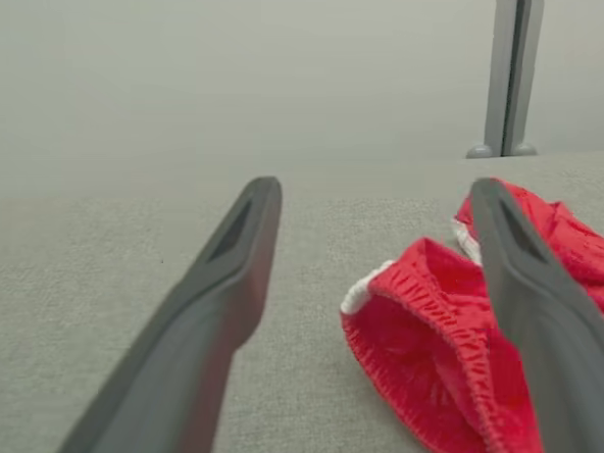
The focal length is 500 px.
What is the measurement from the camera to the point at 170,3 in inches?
25.90

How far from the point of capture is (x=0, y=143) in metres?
0.790

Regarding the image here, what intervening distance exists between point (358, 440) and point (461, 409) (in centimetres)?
5.0

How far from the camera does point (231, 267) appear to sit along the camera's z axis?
0.084 m

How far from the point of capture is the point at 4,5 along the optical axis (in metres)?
0.676

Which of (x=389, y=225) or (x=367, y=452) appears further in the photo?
(x=389, y=225)

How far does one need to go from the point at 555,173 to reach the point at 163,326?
0.399 m

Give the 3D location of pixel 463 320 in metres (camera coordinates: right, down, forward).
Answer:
(0.065, 0.038, 0.200)

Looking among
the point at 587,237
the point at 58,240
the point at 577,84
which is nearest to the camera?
the point at 587,237

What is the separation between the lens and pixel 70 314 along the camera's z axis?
32.4 cm

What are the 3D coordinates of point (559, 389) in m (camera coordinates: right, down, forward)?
(0.033, 0.021, 0.064)

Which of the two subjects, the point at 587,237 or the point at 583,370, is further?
the point at 587,237

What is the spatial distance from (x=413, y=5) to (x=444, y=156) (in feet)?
0.777

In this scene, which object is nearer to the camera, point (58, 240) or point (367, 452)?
point (367, 452)

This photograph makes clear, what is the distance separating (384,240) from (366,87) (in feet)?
1.375

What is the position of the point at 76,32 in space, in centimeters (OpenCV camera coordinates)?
(-29.6, -25.7, 68.9)

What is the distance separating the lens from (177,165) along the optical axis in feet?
2.585

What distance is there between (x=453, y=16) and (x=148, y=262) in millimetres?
514

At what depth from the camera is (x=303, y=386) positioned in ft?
0.836

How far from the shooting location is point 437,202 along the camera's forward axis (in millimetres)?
379

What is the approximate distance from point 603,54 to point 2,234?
2.437 ft

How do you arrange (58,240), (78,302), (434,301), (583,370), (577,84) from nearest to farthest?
1. (583,370)
2. (434,301)
3. (78,302)
4. (58,240)
5. (577,84)

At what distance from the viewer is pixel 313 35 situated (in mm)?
667
